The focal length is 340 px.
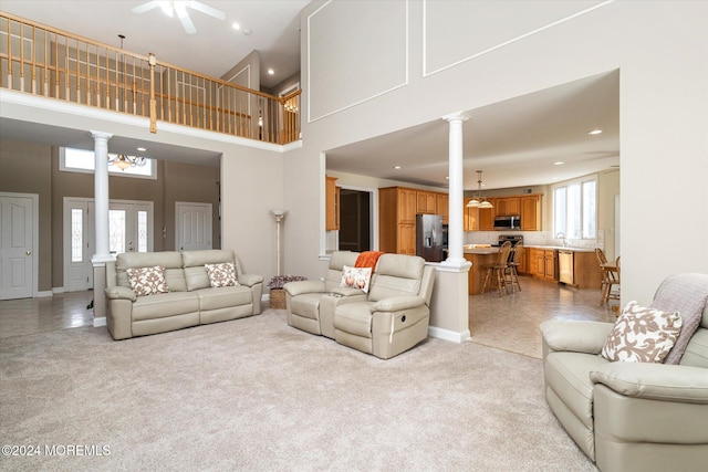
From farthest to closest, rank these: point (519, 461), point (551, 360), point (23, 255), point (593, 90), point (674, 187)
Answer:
point (23, 255), point (593, 90), point (674, 187), point (551, 360), point (519, 461)

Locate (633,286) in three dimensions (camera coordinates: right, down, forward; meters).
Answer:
(2.34, 0.43, 2.86)

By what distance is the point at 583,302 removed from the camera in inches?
237

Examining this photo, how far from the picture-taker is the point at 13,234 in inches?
267

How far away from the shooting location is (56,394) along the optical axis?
2680mm

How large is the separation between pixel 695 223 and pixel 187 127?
20.8ft

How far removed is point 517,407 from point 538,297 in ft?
15.3

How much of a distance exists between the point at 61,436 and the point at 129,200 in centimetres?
743

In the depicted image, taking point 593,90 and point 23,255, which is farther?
point 23,255

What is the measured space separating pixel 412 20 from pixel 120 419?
4968 mm

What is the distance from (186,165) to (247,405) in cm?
808

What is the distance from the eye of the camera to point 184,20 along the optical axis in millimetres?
4621

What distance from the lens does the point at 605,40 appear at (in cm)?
293

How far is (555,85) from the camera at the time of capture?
3182 mm

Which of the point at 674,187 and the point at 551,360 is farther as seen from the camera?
the point at 674,187

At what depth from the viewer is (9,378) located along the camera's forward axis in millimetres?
2961

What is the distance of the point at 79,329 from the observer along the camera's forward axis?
454 centimetres

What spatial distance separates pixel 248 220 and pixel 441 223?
503cm

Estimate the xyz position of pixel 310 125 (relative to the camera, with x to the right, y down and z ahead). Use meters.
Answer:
(-0.77, -1.94, 6.00)

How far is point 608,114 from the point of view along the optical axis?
12.8 feet

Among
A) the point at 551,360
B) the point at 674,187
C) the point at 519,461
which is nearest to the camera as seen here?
the point at 519,461

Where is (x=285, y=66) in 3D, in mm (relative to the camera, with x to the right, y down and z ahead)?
(-1611, -4009, 8109)

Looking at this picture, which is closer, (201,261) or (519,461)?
(519,461)
